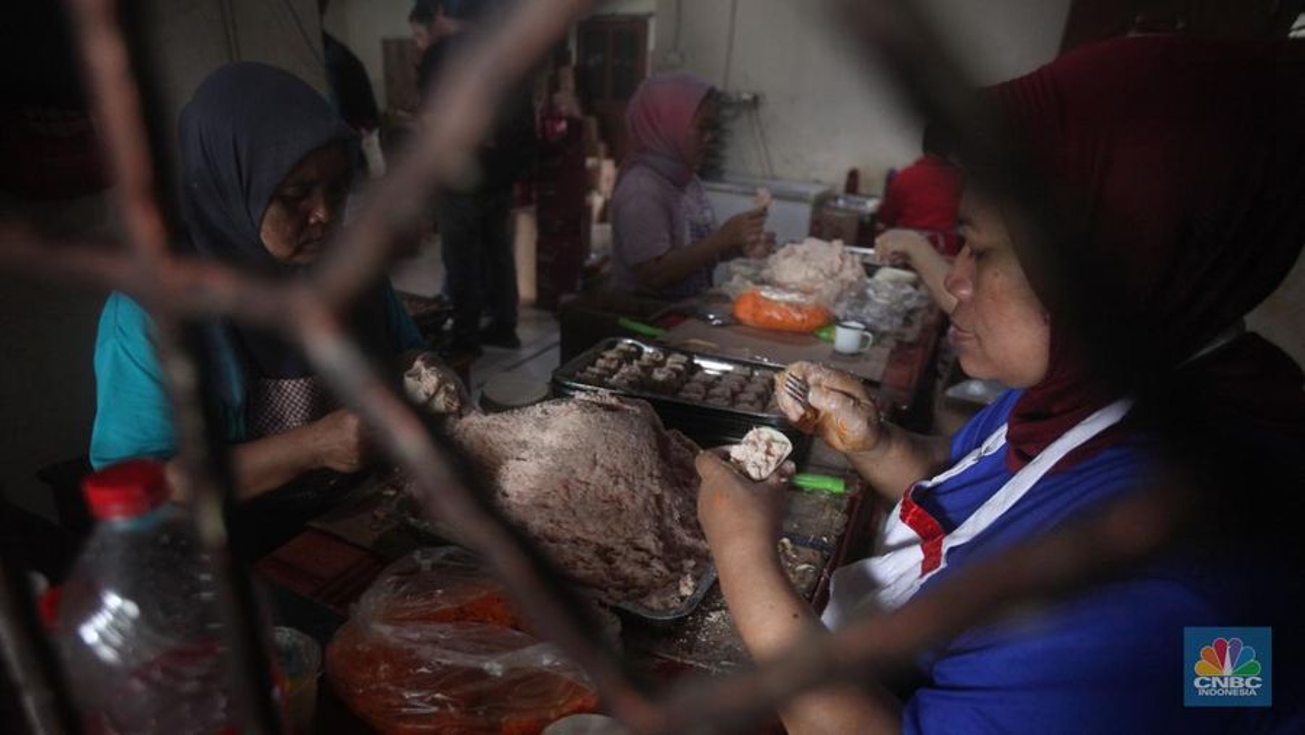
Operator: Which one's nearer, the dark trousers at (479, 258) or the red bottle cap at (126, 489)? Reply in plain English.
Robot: In the comparison between the dark trousers at (479, 258) and the red bottle cap at (126, 489), the closer to the camera is the red bottle cap.
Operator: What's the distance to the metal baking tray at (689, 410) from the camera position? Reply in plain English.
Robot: From where the picture was taken, the metal baking tray at (689, 410) is about 1382 mm away.
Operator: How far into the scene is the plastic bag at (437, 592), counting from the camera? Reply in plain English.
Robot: Along the camera's viewing axis, the plastic bag at (437, 592) is 876 mm out.
